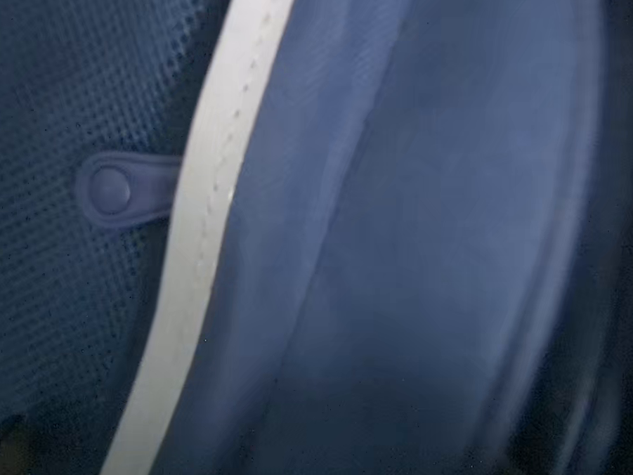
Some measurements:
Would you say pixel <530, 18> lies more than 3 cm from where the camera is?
yes
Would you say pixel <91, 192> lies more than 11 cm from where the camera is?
no
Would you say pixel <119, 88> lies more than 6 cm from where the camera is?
yes
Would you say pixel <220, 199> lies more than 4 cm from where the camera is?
yes
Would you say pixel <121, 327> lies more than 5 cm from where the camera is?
yes
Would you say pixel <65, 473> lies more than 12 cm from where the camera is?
no
